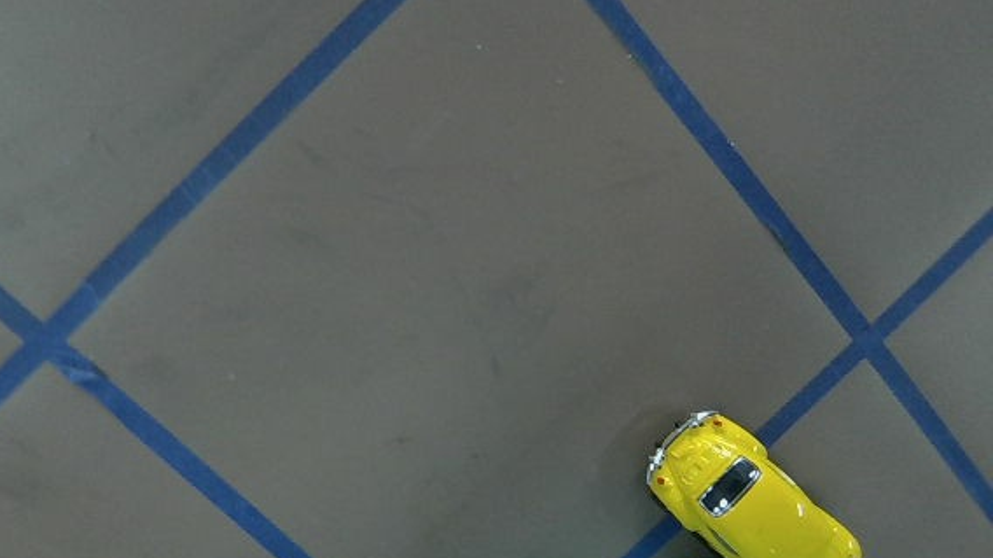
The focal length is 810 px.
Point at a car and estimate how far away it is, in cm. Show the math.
Location: (715, 476)
Opposite edges: (714, 550), (788, 476)
Size in the image = √((788 − 714)² + (550 − 476)²) = 105 px
Physical size ≈ 4.2 cm
Distance = focal length × physical size / size in the image = 810 × 4.2 / 105 = 32.4 cm
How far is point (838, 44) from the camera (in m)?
0.32
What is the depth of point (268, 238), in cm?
30.6
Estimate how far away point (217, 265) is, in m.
0.30
